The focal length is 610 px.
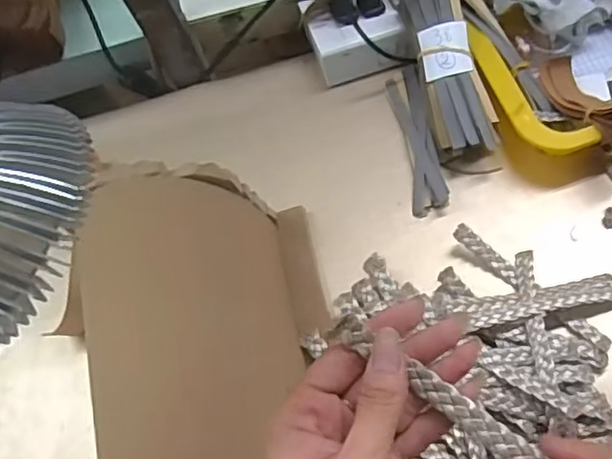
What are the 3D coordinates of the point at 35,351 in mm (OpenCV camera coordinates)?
(-184, 88, 482)

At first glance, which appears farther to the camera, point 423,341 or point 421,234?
point 421,234

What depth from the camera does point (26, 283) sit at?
198mm

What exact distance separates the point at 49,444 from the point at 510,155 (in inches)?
15.08

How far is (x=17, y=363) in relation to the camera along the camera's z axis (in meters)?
0.476

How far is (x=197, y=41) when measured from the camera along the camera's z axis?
22.24 inches

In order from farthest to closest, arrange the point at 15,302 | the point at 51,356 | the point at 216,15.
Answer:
the point at 216,15 > the point at 51,356 > the point at 15,302

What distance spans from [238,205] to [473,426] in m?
0.224

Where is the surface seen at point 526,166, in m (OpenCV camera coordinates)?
(0.175, -0.050, 0.459)

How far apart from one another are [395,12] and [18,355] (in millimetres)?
381

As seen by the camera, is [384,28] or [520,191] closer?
[520,191]

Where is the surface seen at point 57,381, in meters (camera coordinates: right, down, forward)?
(-0.165, 0.106, 0.465)

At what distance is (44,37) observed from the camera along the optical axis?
20.44 inches

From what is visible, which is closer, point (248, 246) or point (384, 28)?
point (248, 246)

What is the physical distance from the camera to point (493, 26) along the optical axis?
0.475m

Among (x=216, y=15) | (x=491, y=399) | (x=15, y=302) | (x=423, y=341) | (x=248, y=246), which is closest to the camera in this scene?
(x=15, y=302)

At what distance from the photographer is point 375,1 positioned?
50.9 cm

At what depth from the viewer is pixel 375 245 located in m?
0.457

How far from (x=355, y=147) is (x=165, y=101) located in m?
0.165

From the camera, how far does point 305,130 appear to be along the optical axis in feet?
1.721

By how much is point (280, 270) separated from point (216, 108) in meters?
0.170

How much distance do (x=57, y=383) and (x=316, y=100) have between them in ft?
0.950

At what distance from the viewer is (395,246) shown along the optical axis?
453 mm
